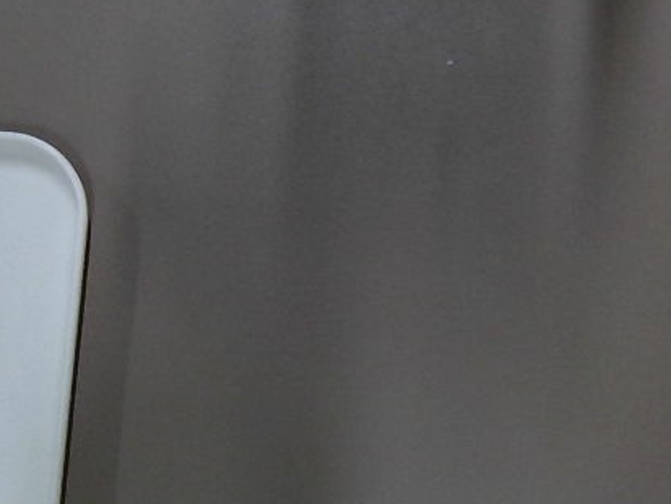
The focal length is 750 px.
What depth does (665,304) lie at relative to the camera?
31.2 centimetres

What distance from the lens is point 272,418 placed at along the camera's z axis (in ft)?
1.011

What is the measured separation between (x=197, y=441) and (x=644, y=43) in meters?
0.247

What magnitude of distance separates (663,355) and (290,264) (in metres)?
0.155

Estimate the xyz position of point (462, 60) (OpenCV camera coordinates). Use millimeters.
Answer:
(52, -79, 322)

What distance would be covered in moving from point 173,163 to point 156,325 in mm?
69

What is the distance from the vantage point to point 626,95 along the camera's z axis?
320 mm

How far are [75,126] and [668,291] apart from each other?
0.256 metres

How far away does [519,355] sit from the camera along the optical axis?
311 mm

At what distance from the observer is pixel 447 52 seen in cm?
32.2

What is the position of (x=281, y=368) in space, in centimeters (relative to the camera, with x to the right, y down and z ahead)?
(-2.2, 4.8, 31.0)

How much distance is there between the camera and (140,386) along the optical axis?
0.310 meters

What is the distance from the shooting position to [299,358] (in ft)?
1.019

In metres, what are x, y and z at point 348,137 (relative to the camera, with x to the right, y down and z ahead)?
(0.005, -0.048, 0.319)

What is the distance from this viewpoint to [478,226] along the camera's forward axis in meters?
0.315

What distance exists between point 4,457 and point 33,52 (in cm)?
17.5

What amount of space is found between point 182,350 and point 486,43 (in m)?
0.180

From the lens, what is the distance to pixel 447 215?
0.316m
